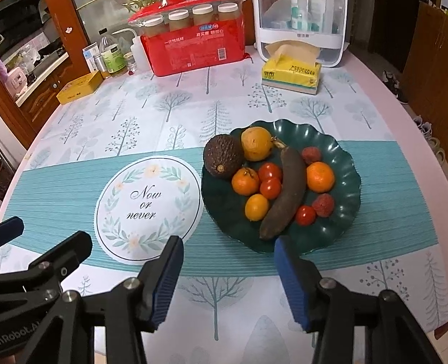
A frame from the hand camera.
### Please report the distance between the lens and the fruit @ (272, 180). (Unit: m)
0.287 m.

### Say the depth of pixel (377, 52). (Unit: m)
2.123 m.

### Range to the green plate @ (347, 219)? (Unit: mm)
258 mm.

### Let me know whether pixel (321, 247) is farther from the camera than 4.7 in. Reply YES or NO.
YES.

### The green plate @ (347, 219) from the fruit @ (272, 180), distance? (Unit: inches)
4.6 in.

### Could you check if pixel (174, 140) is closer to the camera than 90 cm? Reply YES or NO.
YES.

